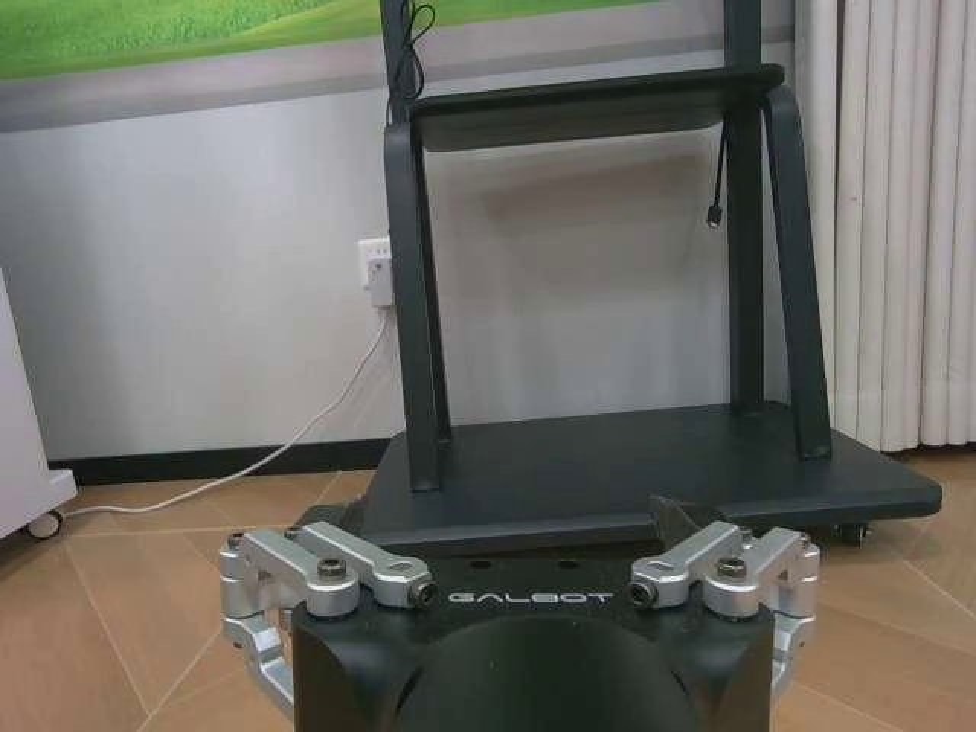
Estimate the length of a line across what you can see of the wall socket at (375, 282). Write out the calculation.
True size: about 12.6 cm
Endpoints: (374, 238), (377, 307)
Size in the image = sqrt((377 - 374)^2 + (307 - 238)^2) = 69 px
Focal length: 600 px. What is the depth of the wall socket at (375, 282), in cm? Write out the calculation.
Distance from the camera = focal length * true size / size in the image = 600 * 12.6 / 69 = 109.6 cm
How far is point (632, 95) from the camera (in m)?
0.758
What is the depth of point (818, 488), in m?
0.712
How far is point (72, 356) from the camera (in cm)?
116.3
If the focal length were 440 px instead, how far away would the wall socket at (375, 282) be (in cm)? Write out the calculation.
Distance from the camera = focal length * true size / size in the image = 440 * 12.6 / 69 = 80.3 cm
